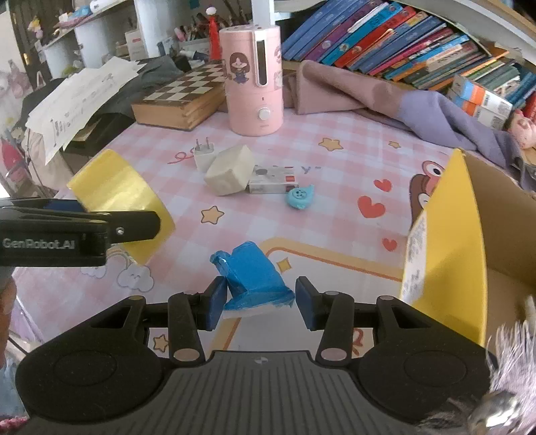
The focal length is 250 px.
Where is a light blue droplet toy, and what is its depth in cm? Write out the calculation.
Location: (299, 197)
Edges: (286, 200), (313, 196)
Size in the image = √((313 − 286)² + (200 − 196)²) = 27 px
Real size ≈ 3.0 cm
Depth = focal length × real size / size in the image = 250 × 3.0 / 27 = 27.8 cm
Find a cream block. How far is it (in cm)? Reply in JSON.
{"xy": [231, 170], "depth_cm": 26.0}
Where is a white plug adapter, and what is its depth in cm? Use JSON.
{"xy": [203, 155], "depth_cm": 30.3}
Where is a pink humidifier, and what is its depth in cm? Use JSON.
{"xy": [254, 77], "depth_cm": 28.9}
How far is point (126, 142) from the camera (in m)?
0.396
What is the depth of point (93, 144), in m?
0.409
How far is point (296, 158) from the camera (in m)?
0.328
